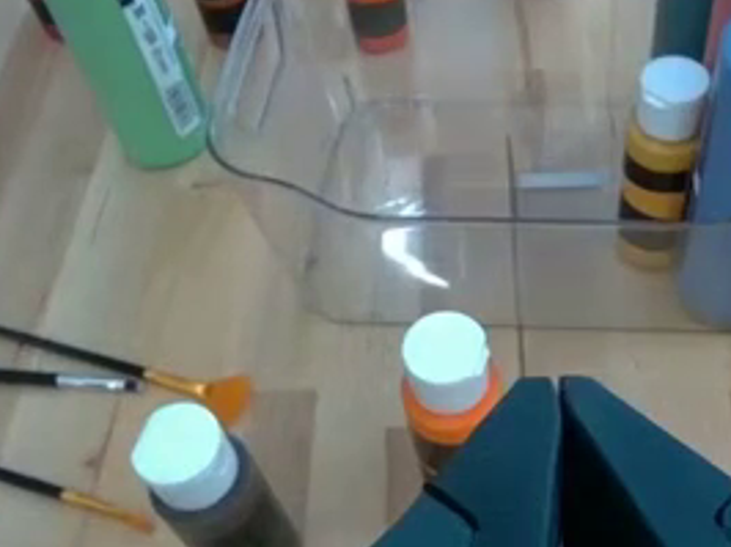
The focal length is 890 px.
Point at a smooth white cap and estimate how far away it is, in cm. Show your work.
Location: (446, 355)
Opposite edges: (445, 311), (445, 413)
Span in pixels = 413 - 311 = 102 px
Physical span ≈ 3.2 cm
Distance = focal length · physical span / span in pixels = 890 · 3.2 / 102 = 27.9 cm
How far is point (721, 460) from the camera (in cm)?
35.6
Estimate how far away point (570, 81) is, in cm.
49.6
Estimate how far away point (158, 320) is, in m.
0.414
